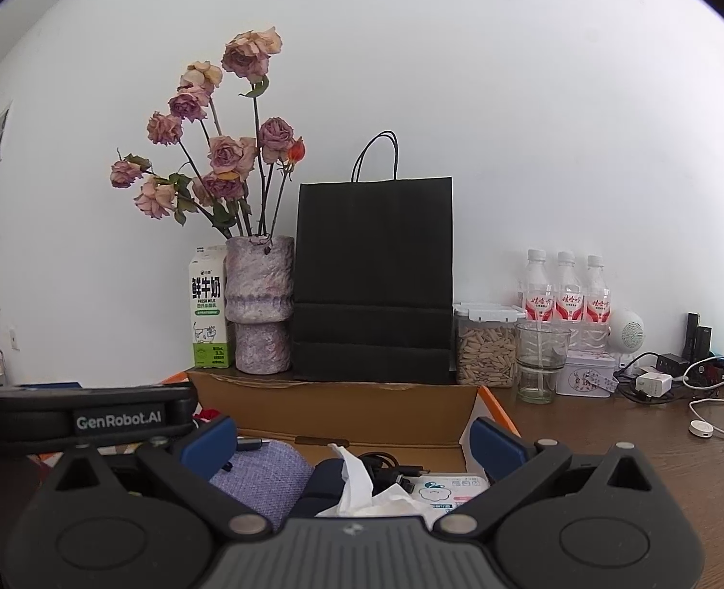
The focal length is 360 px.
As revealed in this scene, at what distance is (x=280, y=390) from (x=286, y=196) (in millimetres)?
442

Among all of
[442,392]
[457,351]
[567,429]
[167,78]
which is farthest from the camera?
[167,78]

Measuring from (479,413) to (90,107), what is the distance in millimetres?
1298

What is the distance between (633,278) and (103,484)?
79.3 centimetres

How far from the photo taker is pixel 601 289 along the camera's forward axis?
550 mm

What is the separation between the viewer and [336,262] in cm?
57.0

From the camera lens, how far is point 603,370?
464 mm

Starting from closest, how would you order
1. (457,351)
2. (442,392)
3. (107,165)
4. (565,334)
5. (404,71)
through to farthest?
1. (442,392)
2. (565,334)
3. (457,351)
4. (404,71)
5. (107,165)

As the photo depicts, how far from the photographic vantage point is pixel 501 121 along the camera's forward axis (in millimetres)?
598

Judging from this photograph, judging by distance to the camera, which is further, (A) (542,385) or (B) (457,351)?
(B) (457,351)

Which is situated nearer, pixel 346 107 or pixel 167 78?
pixel 346 107

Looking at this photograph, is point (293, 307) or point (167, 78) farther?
point (167, 78)

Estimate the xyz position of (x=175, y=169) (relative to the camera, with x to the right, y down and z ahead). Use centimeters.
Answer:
(-43.4, -30.7, 72.9)

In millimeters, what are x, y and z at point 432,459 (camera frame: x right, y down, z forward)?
(71, 160, 321)

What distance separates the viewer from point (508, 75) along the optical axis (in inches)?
23.04

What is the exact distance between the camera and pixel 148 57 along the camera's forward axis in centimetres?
72.5

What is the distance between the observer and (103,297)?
0.806m

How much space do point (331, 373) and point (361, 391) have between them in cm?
23.2

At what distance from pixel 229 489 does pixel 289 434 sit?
177 mm

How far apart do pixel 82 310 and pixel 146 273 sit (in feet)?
1.059

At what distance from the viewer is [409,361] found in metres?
0.548

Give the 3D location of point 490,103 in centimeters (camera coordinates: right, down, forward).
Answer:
(25.0, -37.9, 59.8)

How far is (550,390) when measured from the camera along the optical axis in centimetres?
46.5
